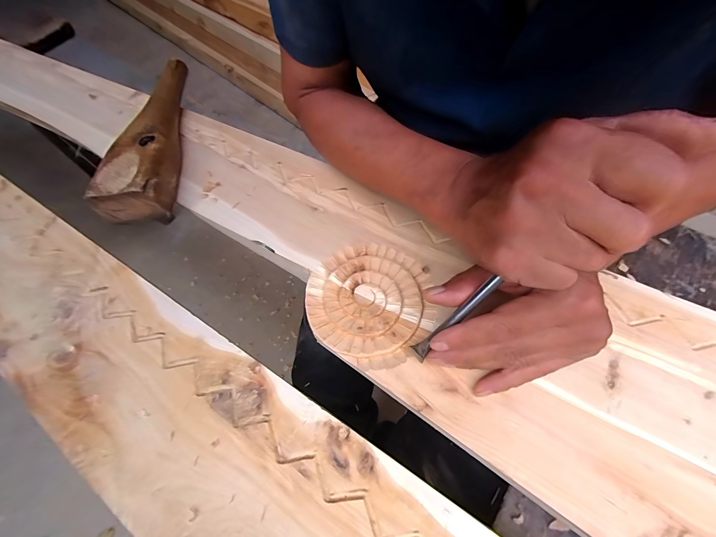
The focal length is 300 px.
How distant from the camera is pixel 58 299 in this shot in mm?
295

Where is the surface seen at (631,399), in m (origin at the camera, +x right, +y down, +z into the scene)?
(0.210, 0.101, 0.234)

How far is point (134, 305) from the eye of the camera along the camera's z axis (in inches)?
11.39

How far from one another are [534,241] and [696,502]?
223 mm

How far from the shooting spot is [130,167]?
0.32 m

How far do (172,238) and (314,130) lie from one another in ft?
3.19

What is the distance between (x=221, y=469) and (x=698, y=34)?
403 mm

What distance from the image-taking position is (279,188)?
1.146 ft

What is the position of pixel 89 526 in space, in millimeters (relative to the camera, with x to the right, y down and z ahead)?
(-612, 588, 697)

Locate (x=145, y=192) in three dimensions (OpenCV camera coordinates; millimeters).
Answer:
(-208, -75, 299)

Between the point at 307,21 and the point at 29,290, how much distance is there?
36.8 cm

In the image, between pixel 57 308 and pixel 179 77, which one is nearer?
pixel 57 308

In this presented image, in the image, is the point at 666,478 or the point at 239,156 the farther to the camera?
the point at 239,156

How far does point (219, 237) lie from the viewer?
110.4cm

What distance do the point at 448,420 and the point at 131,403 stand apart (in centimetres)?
25.4

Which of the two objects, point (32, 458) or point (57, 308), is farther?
point (32, 458)

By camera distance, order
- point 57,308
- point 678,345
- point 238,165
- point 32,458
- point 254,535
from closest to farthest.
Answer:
point 254,535 < point 678,345 < point 57,308 < point 238,165 < point 32,458

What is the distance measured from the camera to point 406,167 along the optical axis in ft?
0.84

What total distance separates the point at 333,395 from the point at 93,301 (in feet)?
1.00

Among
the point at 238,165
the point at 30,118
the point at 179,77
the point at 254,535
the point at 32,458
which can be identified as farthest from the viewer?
the point at 32,458

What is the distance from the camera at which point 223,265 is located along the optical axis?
1.03 meters

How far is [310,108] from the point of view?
0.32 metres

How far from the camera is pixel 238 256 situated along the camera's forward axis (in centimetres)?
102.6
